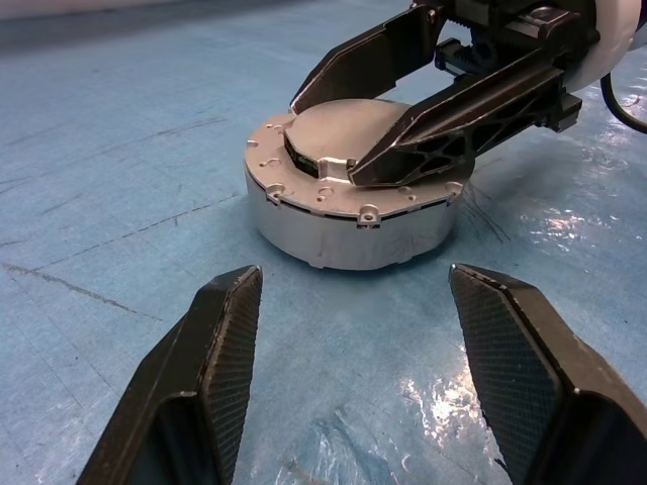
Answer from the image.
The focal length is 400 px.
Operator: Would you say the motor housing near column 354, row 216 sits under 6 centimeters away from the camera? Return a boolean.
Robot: False
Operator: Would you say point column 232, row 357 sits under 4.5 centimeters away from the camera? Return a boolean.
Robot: False
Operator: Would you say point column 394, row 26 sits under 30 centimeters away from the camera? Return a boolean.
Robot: True
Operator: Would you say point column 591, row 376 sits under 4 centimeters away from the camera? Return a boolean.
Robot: False
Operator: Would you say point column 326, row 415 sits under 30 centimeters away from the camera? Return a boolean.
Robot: True
